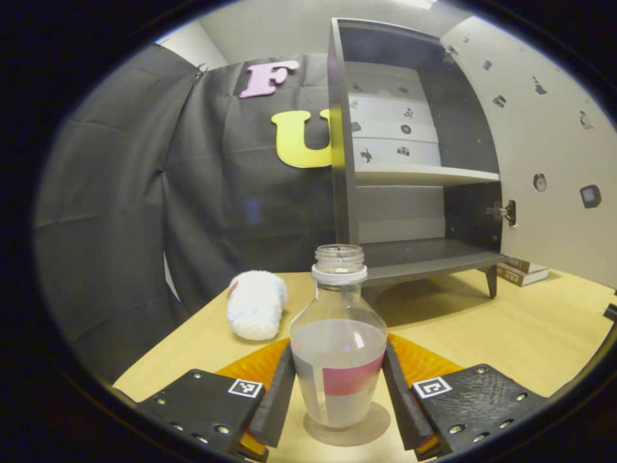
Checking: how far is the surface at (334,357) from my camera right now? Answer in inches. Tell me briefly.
Close to 3.4 inches.
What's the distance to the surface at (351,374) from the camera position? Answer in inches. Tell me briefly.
Maybe 3.4 inches.
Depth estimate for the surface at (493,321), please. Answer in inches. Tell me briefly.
Around 10.1 inches.
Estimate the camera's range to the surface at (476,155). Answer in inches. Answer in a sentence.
Its depth is about 14.6 inches.
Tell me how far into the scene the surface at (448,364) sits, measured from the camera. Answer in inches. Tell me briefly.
Somewhere near 2.6 inches.
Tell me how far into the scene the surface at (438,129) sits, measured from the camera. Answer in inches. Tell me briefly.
Looks like 20.9 inches.
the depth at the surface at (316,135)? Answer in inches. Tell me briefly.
Maybe 29.3 inches.
